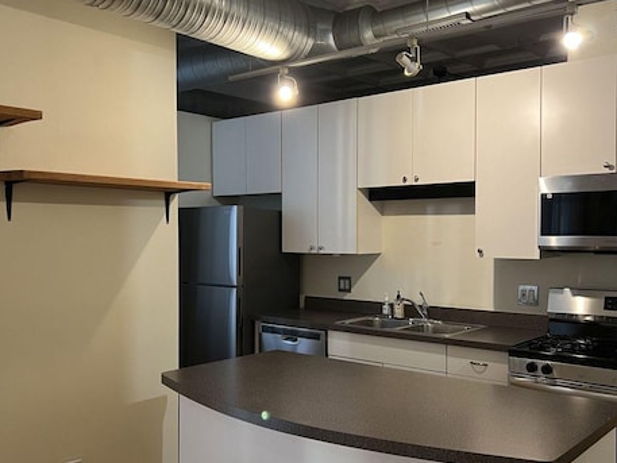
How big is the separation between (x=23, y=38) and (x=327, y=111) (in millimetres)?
2041

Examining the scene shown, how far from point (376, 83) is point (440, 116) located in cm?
201

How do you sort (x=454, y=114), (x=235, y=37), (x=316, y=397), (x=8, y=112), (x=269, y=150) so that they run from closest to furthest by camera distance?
(x=316, y=397) < (x=8, y=112) < (x=235, y=37) < (x=454, y=114) < (x=269, y=150)

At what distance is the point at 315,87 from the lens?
237 inches

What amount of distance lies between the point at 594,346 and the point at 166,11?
2.59 meters

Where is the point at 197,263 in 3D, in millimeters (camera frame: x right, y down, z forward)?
(-775, 227, 4739)

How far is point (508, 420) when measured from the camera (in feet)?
6.59

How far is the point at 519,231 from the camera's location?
3714 mm

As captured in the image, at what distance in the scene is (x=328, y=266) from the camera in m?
5.01

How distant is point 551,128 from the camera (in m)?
3.59

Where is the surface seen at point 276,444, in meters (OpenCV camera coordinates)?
(-0.10, 0.69, 2.18)

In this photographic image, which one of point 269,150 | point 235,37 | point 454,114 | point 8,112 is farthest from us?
point 269,150

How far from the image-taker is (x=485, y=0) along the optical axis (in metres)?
3.54

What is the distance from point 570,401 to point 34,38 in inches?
108

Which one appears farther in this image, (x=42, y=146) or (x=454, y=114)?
(x=454, y=114)

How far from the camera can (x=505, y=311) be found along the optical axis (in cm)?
414

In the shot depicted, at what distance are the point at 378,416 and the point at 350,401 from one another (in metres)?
0.19

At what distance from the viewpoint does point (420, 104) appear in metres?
4.12

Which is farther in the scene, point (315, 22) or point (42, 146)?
point (315, 22)

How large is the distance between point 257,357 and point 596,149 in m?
1.96

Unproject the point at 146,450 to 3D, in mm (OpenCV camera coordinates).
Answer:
(-880, 1188, 3645)

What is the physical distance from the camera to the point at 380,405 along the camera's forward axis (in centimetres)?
215

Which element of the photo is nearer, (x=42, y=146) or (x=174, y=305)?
(x=42, y=146)
